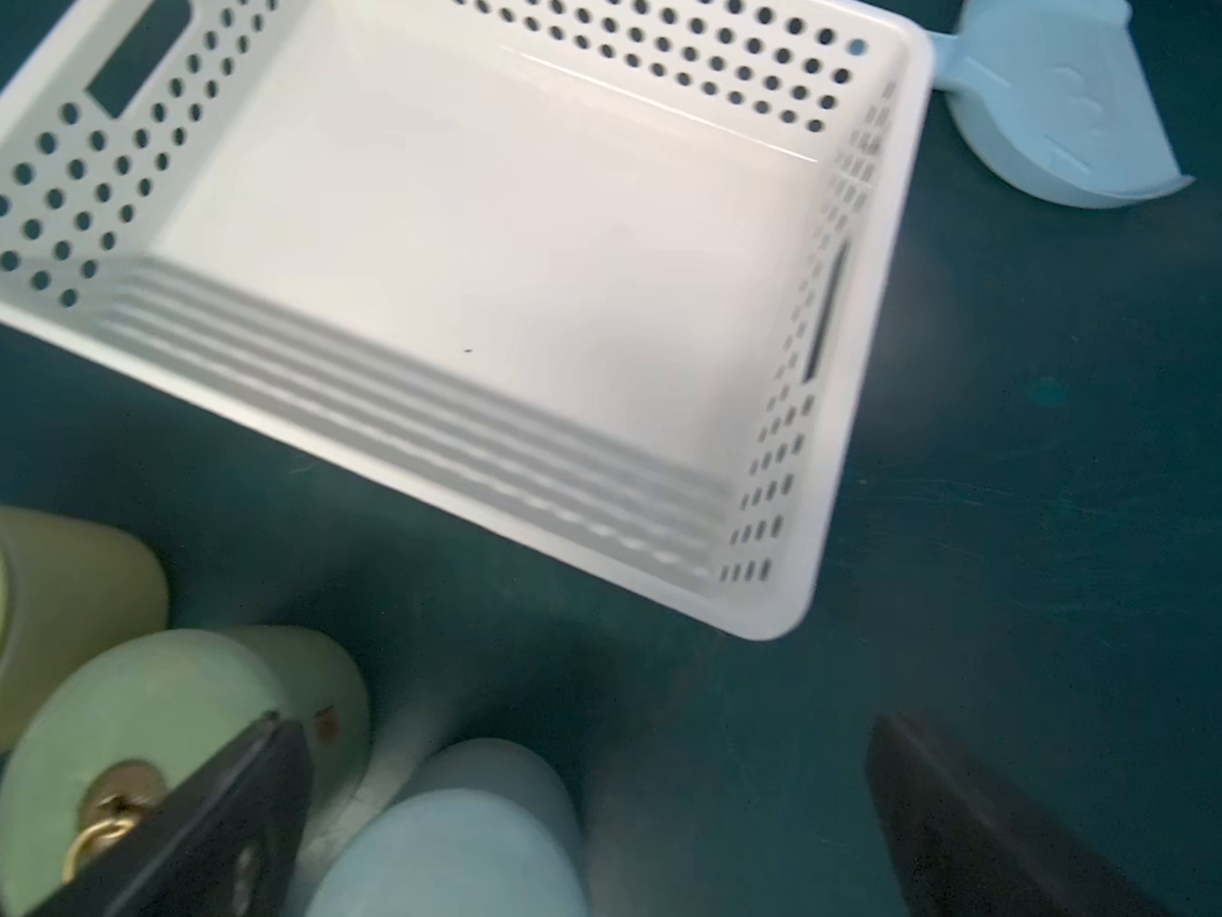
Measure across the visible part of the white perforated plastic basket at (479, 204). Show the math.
Physical span ~ 34.5 cm
Edge pixels: (70, 8), (868, 347)
Span in the image = sqrt((868 - 70)**2 + (347 - 8)**2) = 867 px
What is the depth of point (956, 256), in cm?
33.7
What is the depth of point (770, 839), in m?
0.254
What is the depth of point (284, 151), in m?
0.331
